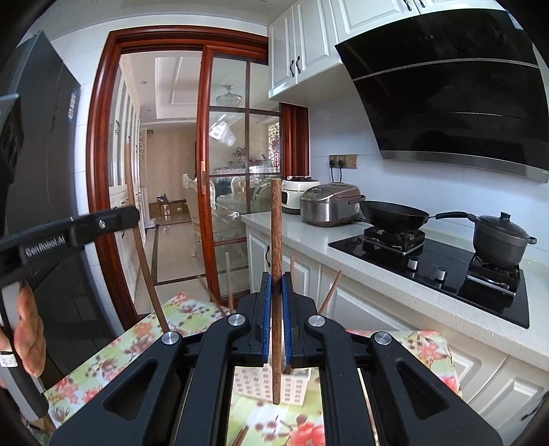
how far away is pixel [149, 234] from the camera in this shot 3.80 metres.
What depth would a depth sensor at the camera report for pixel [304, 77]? 0.98 metres.
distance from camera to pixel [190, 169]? 5.47 metres.
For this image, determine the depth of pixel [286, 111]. 1.54 metres.
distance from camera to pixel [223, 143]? 1.43 metres.
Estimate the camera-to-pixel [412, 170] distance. 0.91 metres.
